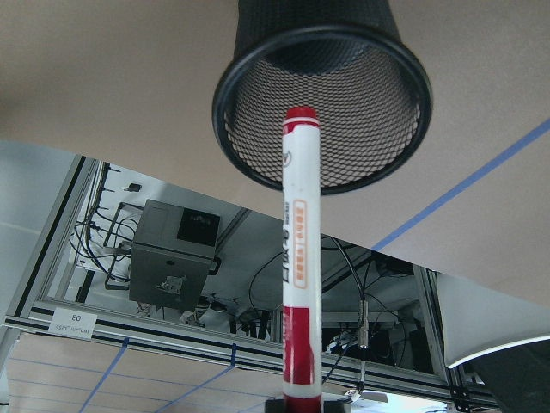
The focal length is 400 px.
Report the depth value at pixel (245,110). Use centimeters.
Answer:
20.4 centimeters
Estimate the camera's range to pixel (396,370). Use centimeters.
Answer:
111.8 centimeters
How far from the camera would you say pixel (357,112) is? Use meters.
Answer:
0.219 meters
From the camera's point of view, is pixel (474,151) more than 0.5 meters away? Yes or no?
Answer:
no
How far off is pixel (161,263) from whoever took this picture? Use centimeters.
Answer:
147.6 centimeters
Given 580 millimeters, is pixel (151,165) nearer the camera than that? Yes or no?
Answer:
yes
